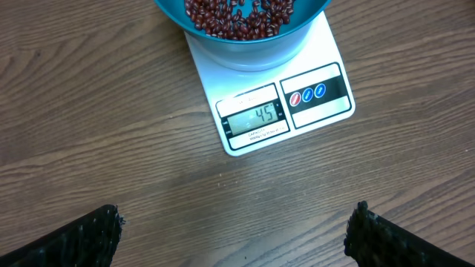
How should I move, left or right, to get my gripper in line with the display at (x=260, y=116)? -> Right
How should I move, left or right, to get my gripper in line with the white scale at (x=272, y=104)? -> Right
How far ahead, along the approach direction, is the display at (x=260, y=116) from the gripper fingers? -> About 171 millimetres
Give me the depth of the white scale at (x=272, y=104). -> About 260 millimetres
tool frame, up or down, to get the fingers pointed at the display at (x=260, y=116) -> Down
